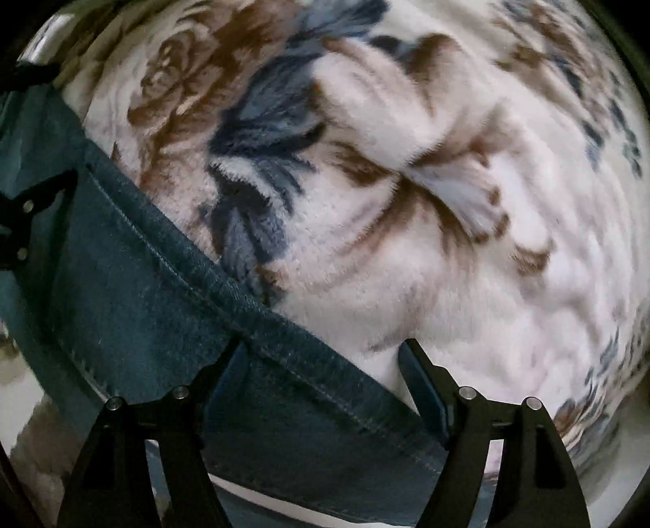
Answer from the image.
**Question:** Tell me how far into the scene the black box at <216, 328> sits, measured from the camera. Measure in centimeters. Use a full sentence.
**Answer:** I can't spot any black box.

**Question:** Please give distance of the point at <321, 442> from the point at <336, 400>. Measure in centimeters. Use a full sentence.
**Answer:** The distance separating the point at <321, 442> and the point at <336, 400> is roughly 2.6 cm.

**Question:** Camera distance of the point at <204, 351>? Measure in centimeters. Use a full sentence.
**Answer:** The distance from the camera to the point at <204, 351> is 9.2 cm.

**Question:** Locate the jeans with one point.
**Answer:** <142, 284>

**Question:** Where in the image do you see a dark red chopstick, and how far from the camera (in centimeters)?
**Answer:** I can't see the dark red chopstick here.

